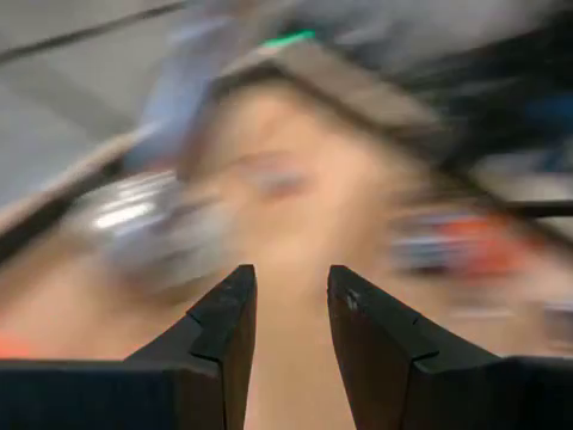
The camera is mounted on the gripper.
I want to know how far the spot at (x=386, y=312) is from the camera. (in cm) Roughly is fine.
Somewhere near 8 cm.
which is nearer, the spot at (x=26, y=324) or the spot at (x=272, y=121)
It looks like the spot at (x=26, y=324) is nearer.
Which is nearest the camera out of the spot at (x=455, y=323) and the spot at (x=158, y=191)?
That would be the spot at (x=158, y=191).
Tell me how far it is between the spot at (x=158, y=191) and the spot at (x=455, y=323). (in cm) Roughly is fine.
About 36 cm apart.
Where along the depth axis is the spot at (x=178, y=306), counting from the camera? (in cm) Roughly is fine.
It's 33 cm away.
